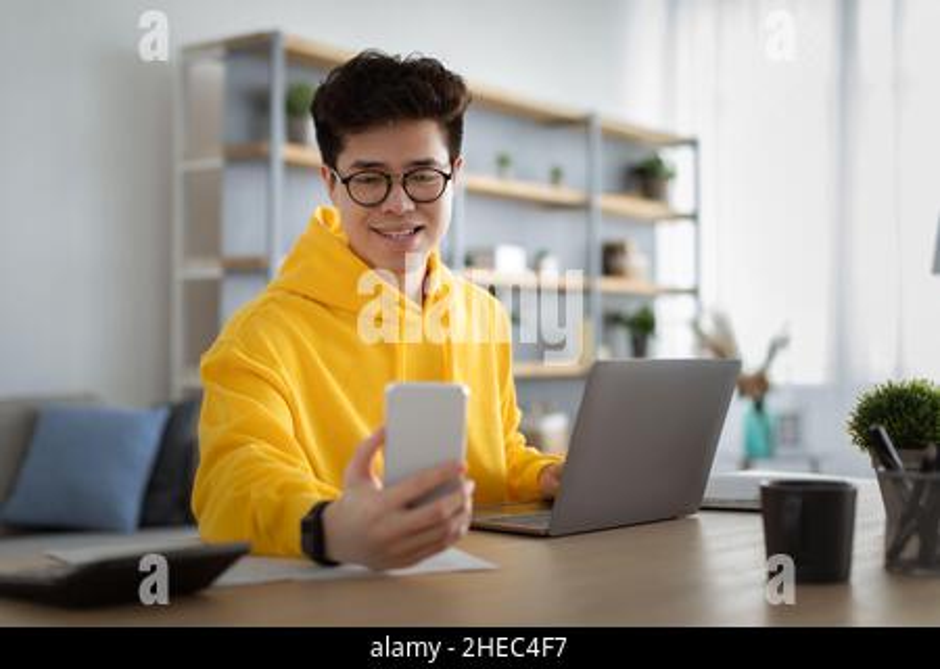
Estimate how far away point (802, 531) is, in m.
1.22
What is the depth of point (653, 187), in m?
6.14
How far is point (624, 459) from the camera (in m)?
1.52
